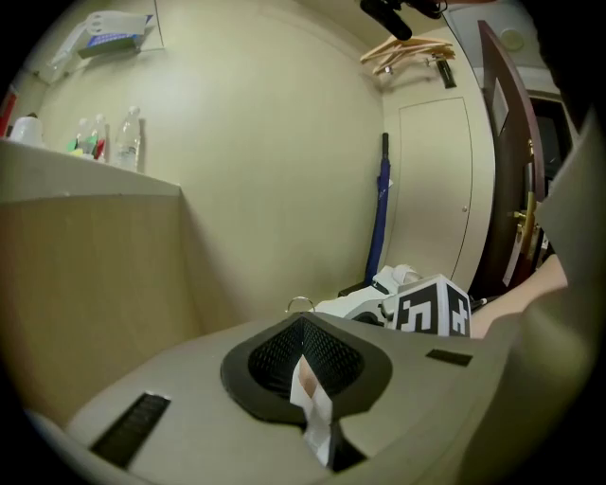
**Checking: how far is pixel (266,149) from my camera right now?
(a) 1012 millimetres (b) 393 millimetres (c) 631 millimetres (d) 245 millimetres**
b

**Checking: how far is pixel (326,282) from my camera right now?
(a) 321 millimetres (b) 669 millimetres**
b

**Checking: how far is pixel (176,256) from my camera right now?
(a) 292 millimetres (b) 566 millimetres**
a

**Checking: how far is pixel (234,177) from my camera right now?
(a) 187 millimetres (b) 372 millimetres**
b

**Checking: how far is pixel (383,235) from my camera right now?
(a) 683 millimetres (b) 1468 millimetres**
a

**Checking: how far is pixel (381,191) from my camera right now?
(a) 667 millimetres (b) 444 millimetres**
a

